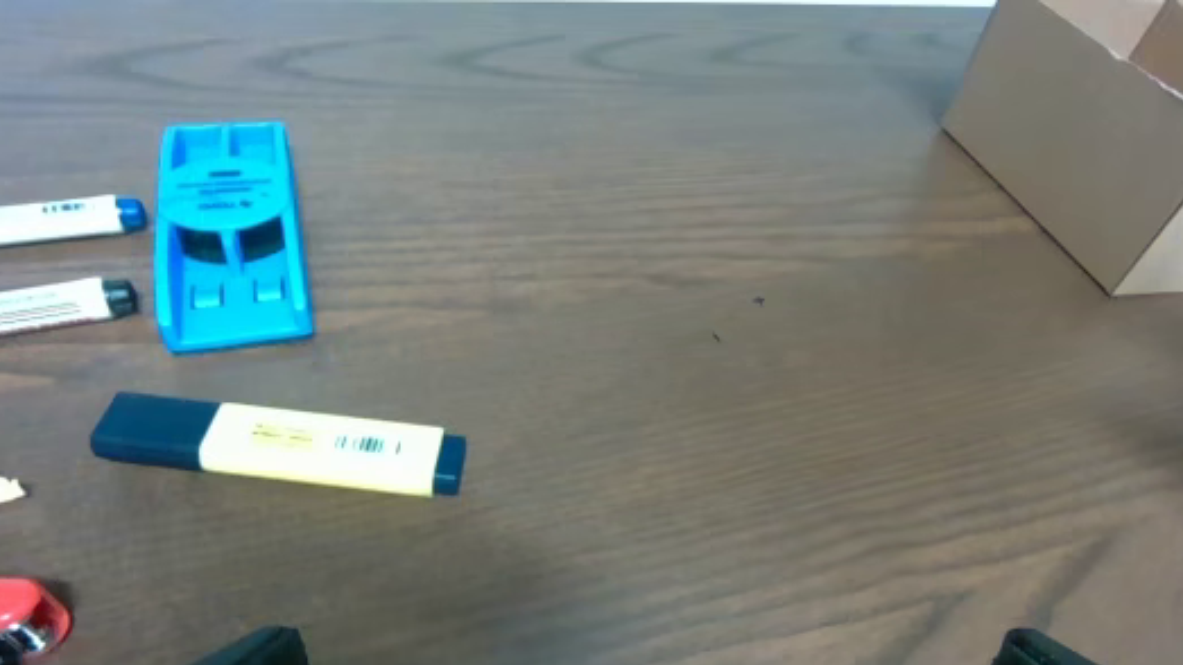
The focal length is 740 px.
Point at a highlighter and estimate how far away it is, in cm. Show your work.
Position in the image: (157, 430)
Opposite edges: (97, 423), (461, 465)
Apparent size = √((461 - 97)² + (465 - 423)²) = 366 px
Real size ≈ 11.6 cm
Depth = focal length · real size / apparent size = 740 · 11.6 / 366 = 23.5 cm
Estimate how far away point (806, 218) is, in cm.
41.5
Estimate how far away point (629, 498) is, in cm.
26.7
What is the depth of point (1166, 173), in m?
0.367
